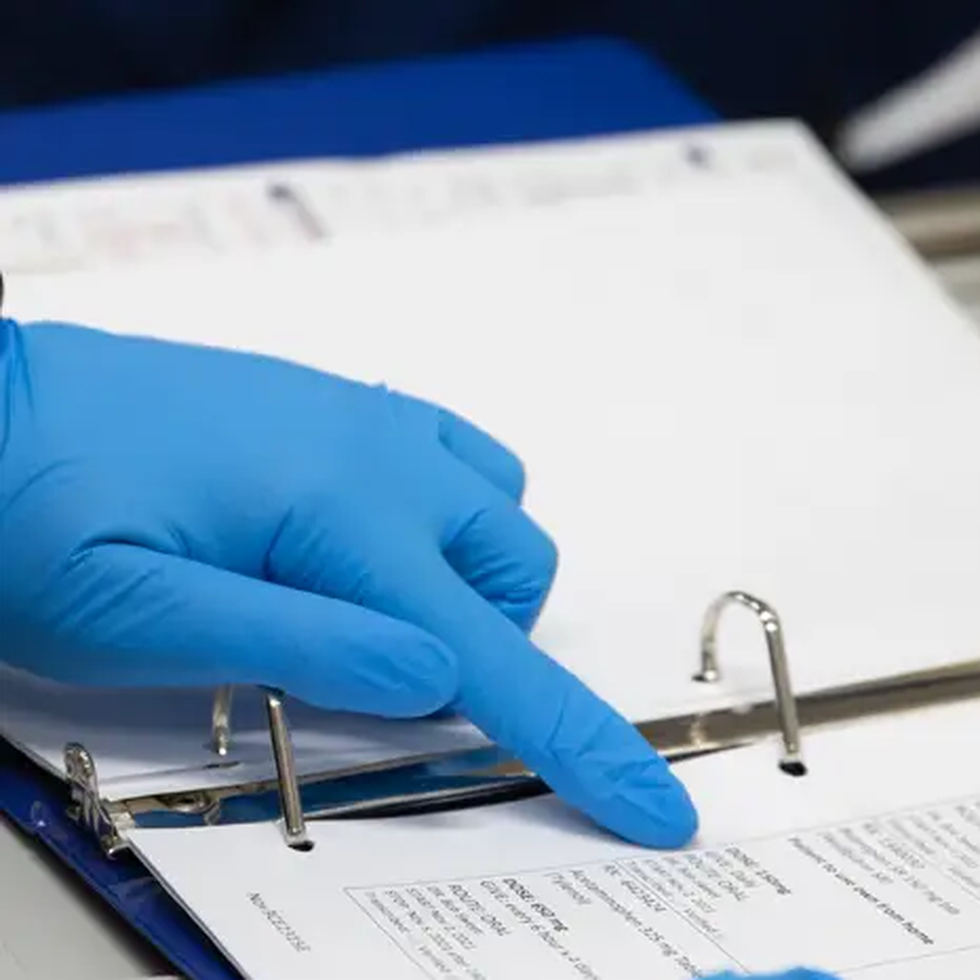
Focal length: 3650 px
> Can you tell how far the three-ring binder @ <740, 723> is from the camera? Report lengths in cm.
76.2 cm
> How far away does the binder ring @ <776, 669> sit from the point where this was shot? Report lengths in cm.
75.0 cm
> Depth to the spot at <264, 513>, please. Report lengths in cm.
74.5 cm
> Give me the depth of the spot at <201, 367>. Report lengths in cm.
77.4 cm
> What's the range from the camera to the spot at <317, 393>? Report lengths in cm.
77.4 cm
